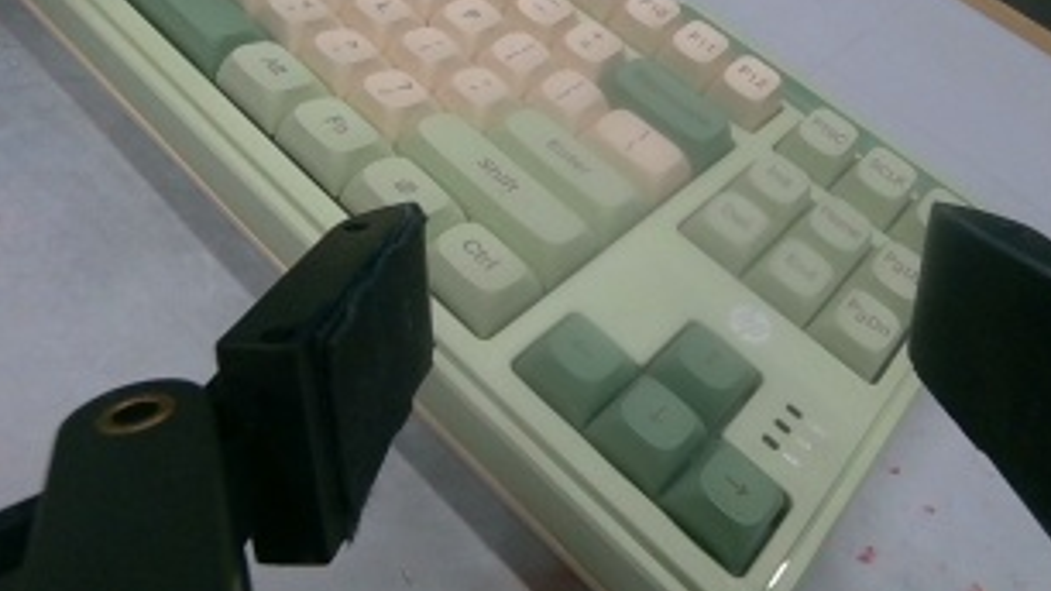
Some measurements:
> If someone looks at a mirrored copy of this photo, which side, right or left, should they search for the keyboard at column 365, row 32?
Right.
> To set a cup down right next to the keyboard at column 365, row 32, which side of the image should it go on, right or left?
Left.
